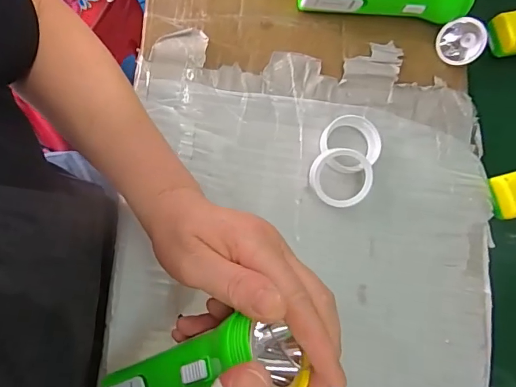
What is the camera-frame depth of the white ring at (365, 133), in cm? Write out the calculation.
Edge pixels: (319, 144), (382, 144)
Real span parallel to the image plane ≈ 5.9 cm
Apparent span = 382 - 319 = 63 px
Focal length ≈ 420 px
Distance = focal length × real span / apparent span = 420 × 5.9 / 63 = 39.3 cm
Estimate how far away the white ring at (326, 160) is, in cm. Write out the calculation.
Edge pixels: (308, 177), (373, 177)
Real span parallel to the image plane ≈ 5.8 cm
Apparent span = 373 - 308 = 65 px
Distance = focal length × real span / apparent span = 420 × 5.8 / 65 = 37.5 cm
